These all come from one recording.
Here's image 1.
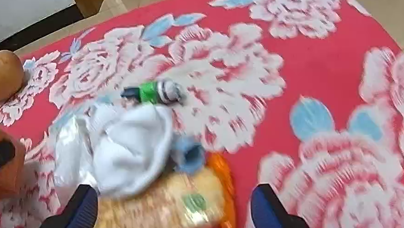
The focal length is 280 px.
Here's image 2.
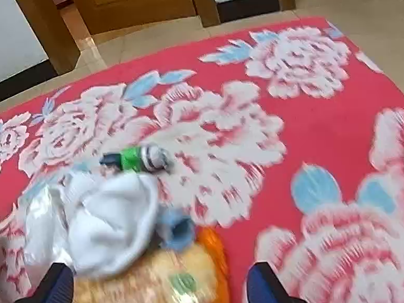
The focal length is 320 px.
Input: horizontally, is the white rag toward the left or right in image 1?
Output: left
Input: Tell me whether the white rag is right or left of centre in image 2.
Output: left
